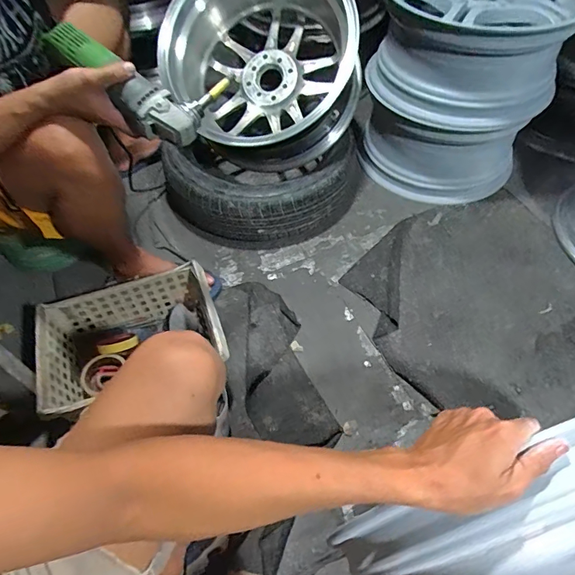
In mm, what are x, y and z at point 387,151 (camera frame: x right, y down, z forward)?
(280, -383, 1170)

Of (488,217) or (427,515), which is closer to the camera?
(427,515)

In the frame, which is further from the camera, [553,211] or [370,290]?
[553,211]

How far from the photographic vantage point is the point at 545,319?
91.3cm

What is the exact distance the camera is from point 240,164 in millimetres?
1228

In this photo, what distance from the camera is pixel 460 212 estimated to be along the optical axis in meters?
1.116

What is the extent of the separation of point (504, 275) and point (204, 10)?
40.06 inches

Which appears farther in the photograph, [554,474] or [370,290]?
[370,290]

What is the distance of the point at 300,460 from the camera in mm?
341

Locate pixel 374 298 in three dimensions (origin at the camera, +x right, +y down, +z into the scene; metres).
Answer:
(0.201, 0.025, 0.965)

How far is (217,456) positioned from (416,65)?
1.019 meters

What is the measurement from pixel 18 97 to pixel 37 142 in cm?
6.2

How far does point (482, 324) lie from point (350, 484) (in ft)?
2.288

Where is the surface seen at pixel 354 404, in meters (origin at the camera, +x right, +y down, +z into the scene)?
(0.133, 0.232, 0.828)

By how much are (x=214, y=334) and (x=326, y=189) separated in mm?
467

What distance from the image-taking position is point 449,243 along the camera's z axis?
41.28 inches

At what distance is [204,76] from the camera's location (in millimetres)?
1147

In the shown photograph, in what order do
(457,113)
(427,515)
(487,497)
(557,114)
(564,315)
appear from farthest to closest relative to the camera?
(557,114) → (457,113) → (564,315) → (427,515) → (487,497)

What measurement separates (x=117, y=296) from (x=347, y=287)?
51.0 cm

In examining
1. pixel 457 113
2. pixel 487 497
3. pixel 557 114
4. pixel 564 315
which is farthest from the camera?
pixel 557 114

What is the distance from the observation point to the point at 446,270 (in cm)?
99.8

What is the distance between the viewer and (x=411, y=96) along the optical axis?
3.550ft

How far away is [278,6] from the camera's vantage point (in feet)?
3.609
